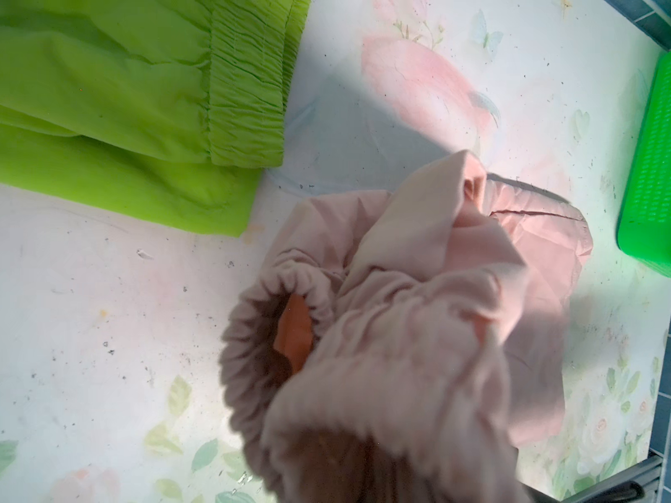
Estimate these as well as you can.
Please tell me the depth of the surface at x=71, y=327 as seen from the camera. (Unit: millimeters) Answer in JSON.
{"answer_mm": 197}

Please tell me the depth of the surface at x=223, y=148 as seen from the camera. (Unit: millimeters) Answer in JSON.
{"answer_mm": 194}

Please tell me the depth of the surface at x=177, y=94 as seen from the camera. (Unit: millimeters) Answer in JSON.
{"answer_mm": 175}

